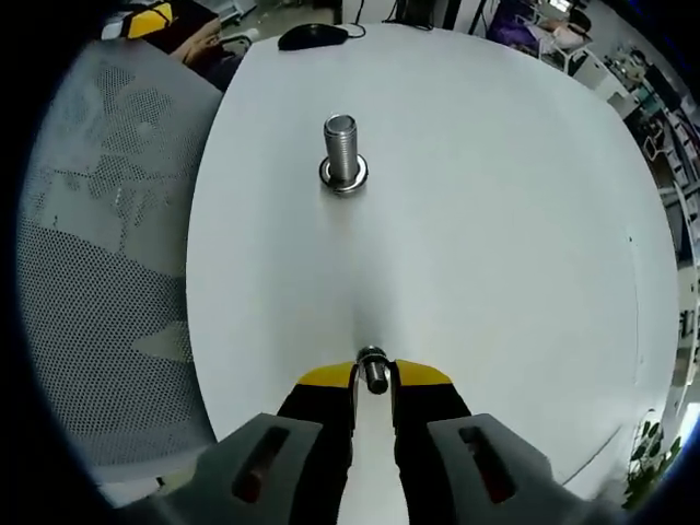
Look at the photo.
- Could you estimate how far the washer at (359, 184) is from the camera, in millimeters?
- Approx. 163 millimeters.
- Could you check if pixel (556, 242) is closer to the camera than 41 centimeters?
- Yes.
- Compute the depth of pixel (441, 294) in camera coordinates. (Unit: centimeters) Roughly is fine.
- Approx. 16 centimeters.
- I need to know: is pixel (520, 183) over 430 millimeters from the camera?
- No.
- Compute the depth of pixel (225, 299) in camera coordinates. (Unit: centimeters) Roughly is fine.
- Approx. 16 centimeters.
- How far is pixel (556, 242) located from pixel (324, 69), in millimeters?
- Approx. 341 millimeters.
